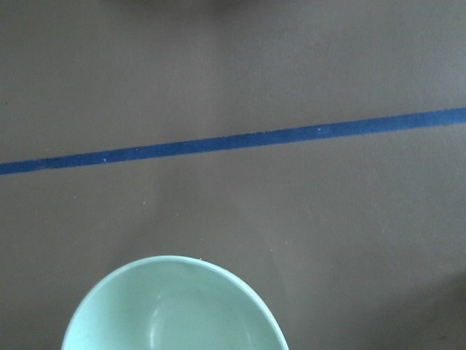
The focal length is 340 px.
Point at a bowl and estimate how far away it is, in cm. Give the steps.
Pixel: (161, 302)
Opposite edges: (81, 302), (263, 302)
Apparent span = 263 − 81 = 182 px
Physical span ≈ 11.4 cm
Depth = focal length × physical span ÷ apparent span = 340 × 11.4 ÷ 182 = 21.3 cm
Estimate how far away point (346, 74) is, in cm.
23.5
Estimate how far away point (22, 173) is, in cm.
27.6
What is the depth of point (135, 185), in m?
0.256
